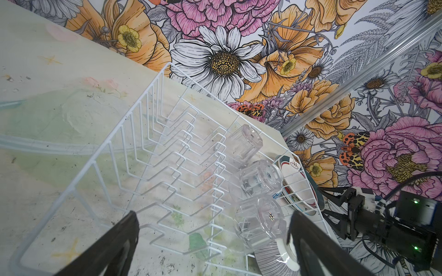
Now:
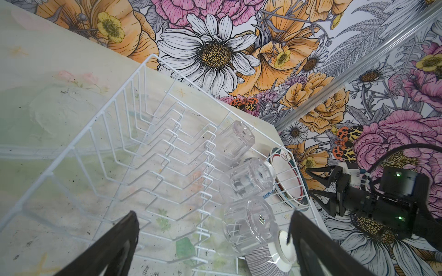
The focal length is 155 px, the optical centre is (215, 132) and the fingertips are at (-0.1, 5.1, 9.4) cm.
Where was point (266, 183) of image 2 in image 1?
[274, 184]
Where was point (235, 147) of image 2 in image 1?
[244, 150]
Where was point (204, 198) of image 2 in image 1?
[214, 197]
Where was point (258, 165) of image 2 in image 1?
[266, 166]
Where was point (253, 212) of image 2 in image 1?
[262, 211]
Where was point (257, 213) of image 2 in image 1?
[266, 211]
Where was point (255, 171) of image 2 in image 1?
[264, 172]
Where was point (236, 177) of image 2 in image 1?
[245, 179]
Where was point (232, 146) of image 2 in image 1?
[241, 149]
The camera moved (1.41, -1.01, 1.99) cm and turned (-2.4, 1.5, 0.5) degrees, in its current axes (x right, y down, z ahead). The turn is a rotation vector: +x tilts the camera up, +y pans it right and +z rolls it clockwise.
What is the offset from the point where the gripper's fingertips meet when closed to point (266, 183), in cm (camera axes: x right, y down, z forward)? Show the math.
In image 1: (274, 184)
Lens distortion: small
Corrected for the turn = (274, 184) rotated by (2.4, -1.5, -0.5) degrees = (269, 176)
Disparity in y = 176 - 183 = -7 px, too small to triangulate
Estimated depth ≈ 30.6 cm
Right of the camera ≈ 10.0 cm
Down from the camera ≈ 9.4 cm
Offset = (right, down, depth) - fingertips = (10.0, 9.4, 30.6) - (-0.1, 5.1, 9.4) = (10.1, 4.3, 21.2) cm
If I closed now, would that point be between the fingertips? no
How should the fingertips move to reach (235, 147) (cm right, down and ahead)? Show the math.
In image 1: (244, 150)
Lens distortion: small
Corrected for the turn = (244, 150) rotated by (2.4, -1.5, -0.5) degrees = (240, 143)
Disparity in x = 240 - 235 = 5 px, too small to triangulate
Estimated depth ≈ 35.8 cm
Right of the camera ≈ 4.7 cm
Down from the camera ≈ 3.1 cm
Offset = (right, down, depth) - fingertips = (4.7, 3.1, 35.8) - (-0.1, 5.1, 9.4) = (4.8, -2.0, 26.4) cm
If I closed now, would that point be between the fingertips? no
